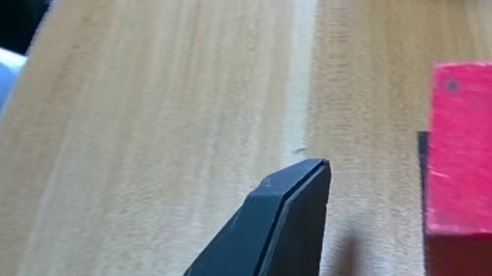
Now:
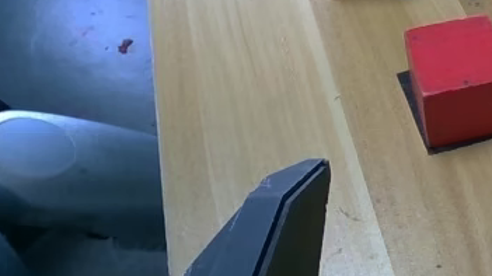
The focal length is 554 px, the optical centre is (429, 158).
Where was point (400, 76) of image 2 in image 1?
[422, 138]
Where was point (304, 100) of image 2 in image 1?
[244, 141]
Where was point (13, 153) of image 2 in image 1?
out of view
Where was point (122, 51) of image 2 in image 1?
out of view
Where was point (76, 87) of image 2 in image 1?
hidden
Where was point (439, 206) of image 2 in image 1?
out of view
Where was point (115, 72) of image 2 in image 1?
hidden
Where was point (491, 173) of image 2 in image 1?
out of view
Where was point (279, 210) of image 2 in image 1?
on the gripper
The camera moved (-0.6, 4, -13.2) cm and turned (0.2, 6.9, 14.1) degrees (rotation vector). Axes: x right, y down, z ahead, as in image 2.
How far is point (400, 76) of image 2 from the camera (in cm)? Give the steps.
Match in image 1: (422, 138)
Lens distortion: small
Corrected for the turn = (422, 138) rotated by (-0.2, -6.9, -14.1) degrees = (351, 150)
Disparity in y = 150 - 76 = 74 px
Pixels from centre = 150 - 158 = -8 px
Depth = (focal length · move down - pixels from centre · move ahead) / disparity = (554 · 4 - (-8) · (-13.2)) / 74 = (2216 - 105.6) / 74 = 2110.4 / 74 = 28.5 cm
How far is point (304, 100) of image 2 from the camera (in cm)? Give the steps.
Match in image 1: (244, 141)
Lens distortion: small
Corrected for the turn = (244, 141) rotated by (-0.2, -6.9, -14.1) degrees = (169, 198)
Disparity in x = 169 - 304 = -135 px
Pixels from centre = 169 - 429 = -260 px
Depth = (focal length · move right - pixels from centre · move ahead) / disparity = (554 · (-0.6) - (-260) · (-13.2)) / (-135) = (-332.4 - 3432) / (-135) = -3764.4 / (-135) = 27.9 cm
